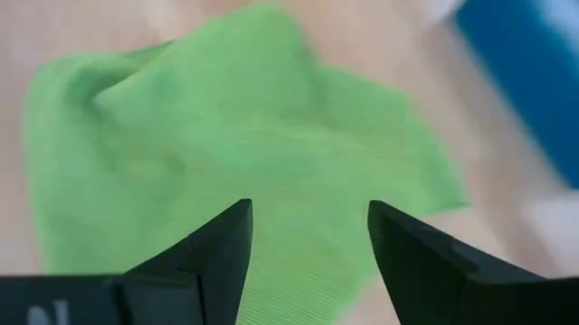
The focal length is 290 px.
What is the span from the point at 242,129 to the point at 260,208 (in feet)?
0.206

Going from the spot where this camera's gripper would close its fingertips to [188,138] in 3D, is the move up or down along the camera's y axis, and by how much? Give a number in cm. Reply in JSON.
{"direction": "up", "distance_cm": 3.7}

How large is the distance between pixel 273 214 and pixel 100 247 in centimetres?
11.2

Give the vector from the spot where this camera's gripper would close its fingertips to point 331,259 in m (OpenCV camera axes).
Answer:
(0.021, 0.052, 0.106)

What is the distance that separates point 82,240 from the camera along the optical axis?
0.180m

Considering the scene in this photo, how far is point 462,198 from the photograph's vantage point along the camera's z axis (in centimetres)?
26.1

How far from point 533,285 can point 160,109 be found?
8.83 inches

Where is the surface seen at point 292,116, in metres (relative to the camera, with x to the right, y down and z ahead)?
(0.003, -0.039, 0.241)

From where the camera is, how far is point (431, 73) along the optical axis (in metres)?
0.294

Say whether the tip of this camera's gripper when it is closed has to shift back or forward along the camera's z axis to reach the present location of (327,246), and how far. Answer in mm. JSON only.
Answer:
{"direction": "forward", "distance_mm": 108}

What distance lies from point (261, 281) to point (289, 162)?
89 millimetres

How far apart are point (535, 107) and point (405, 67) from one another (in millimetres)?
143

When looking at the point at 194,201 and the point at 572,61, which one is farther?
the point at 572,61

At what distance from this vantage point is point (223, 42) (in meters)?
0.245

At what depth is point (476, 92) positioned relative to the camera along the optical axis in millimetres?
303

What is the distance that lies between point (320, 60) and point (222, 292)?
0.237m

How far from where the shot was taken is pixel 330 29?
0.909 feet

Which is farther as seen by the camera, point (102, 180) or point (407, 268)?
point (102, 180)

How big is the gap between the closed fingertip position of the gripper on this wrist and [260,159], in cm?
12.1

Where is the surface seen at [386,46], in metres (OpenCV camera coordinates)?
(0.097, -0.116, 0.289)

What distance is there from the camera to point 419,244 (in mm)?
73

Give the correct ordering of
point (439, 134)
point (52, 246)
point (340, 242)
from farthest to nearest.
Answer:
point (439, 134), point (340, 242), point (52, 246)

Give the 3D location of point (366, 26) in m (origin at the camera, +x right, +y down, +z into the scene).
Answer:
(0.078, -0.136, 0.289)

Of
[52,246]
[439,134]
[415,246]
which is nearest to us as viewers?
[415,246]

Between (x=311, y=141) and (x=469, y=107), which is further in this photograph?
(x=469, y=107)

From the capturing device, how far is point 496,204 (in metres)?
0.270

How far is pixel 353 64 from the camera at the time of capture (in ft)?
0.892
